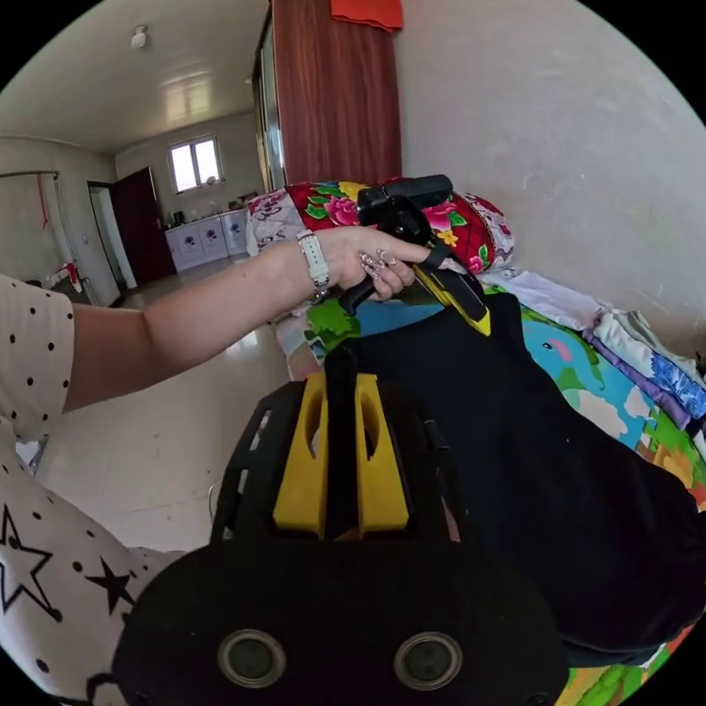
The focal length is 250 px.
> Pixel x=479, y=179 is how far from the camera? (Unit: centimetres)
119.4cm.
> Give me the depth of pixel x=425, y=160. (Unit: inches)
58.5in.
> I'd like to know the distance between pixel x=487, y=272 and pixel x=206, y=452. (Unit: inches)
69.0in.
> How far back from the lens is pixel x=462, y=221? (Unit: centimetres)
101.1cm.
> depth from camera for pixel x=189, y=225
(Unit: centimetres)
397.4cm.
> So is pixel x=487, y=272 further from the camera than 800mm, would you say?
Yes.
